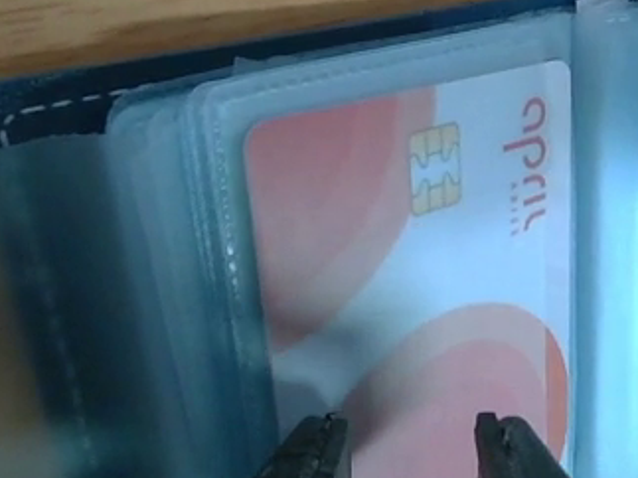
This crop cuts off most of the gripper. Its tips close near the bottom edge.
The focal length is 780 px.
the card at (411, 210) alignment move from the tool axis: Left by 0.1 centimeters, then up by 2.6 centimeters.
